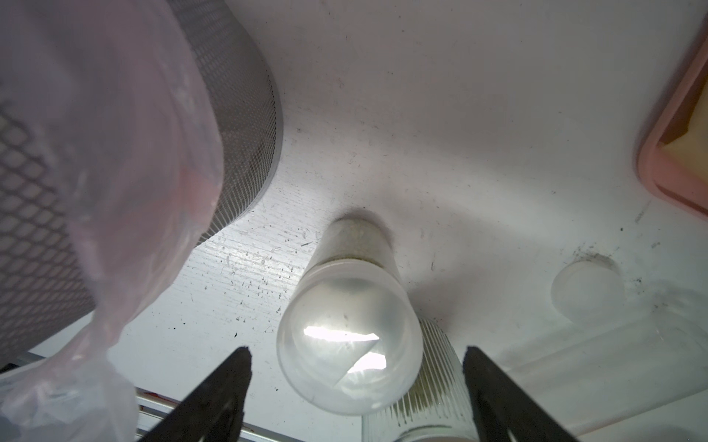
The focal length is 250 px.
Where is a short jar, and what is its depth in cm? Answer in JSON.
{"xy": [349, 344], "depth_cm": 10.6}
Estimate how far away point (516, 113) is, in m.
0.21
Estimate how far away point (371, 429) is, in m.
0.14
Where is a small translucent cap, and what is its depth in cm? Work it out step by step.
Pixel: (586, 291)
Opposite edges: (552, 303), (622, 282)
Span in the image = sqrt((622 - 552)^2 + (303 - 282)^2) = 73 px
Actual span: about 6.7 cm
Depth = focal length * actual span / span in the image = 250 * 6.7 / 73 = 22.9 cm
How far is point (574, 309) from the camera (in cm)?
24.1
